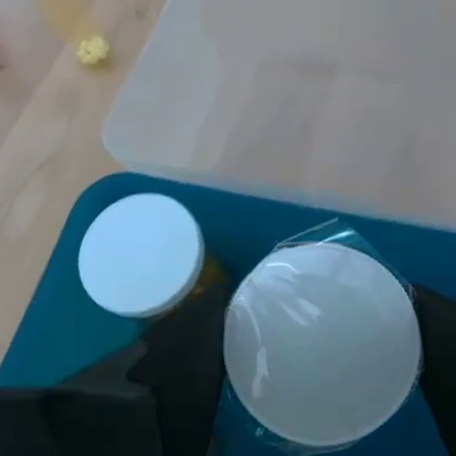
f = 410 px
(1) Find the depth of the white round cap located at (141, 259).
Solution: 0.141 m
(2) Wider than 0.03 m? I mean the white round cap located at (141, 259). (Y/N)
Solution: Y
